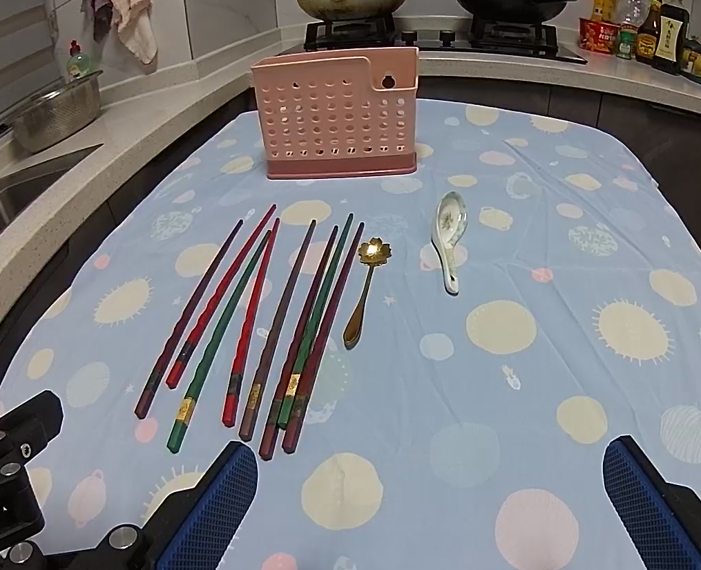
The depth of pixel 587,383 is 24.3 cm.
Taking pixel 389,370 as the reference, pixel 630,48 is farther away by 67.5 cm.
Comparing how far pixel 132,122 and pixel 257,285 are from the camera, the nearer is pixel 257,285.
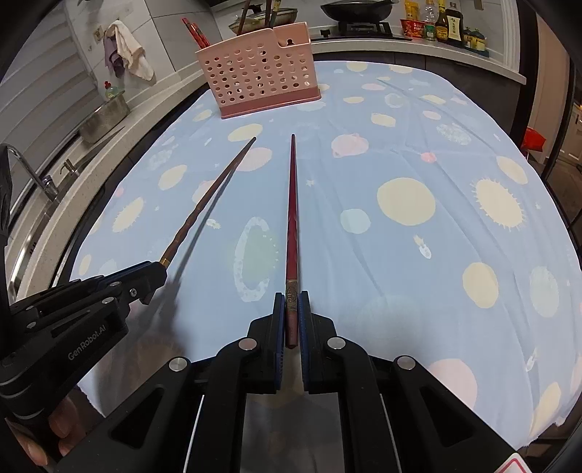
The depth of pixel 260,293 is 15.1 cm.
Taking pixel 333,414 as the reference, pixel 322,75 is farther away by 30.2 cm.
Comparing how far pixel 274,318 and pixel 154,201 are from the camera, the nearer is pixel 274,318.
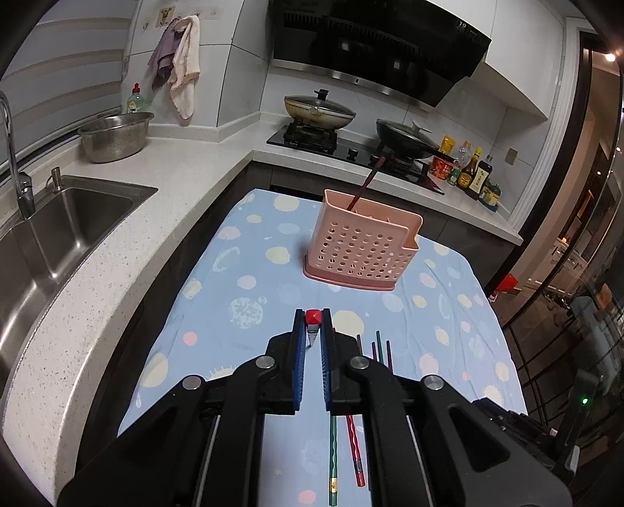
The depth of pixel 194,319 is 29.5 cm.
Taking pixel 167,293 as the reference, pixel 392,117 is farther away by 75.8 cm.
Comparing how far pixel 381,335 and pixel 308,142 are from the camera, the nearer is pixel 381,335.
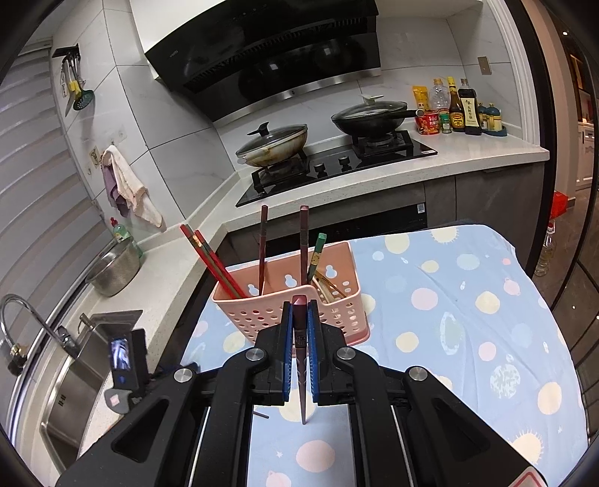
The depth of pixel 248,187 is 103.5 cm.
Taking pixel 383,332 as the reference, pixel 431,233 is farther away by 11.0 cm.
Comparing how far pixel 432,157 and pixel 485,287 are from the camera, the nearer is pixel 485,287.
